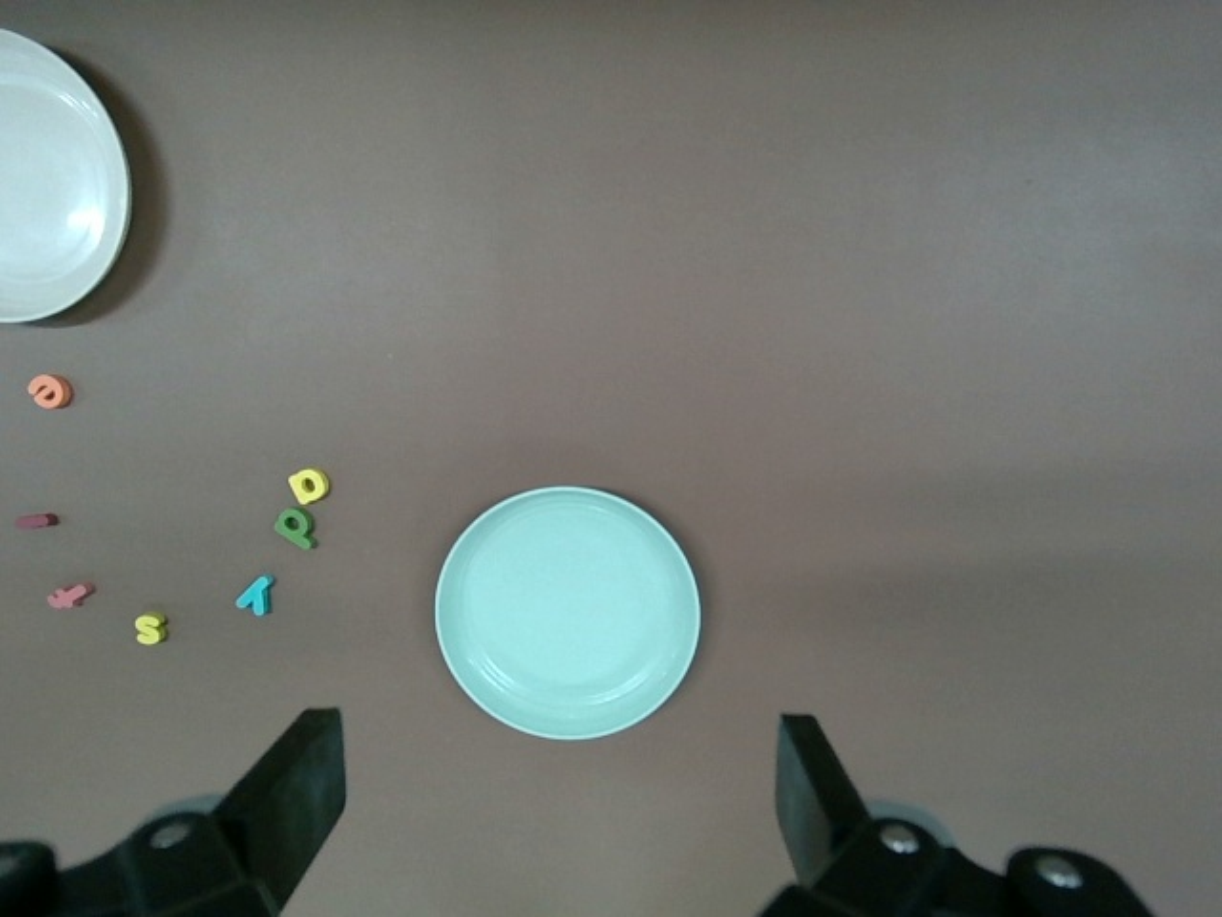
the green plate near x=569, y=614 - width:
20.1 cm
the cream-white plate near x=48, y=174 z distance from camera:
53.5 cm
